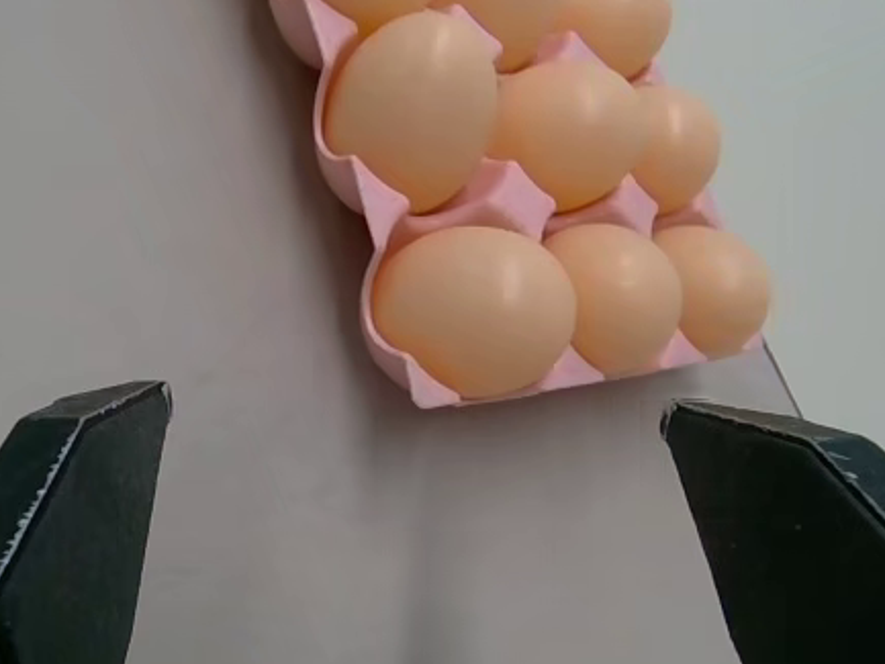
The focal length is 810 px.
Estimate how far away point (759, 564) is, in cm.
8.2
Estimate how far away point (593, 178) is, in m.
0.212
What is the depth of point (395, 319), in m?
0.177
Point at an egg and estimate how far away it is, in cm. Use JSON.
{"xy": [475, 301], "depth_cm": 17.4}
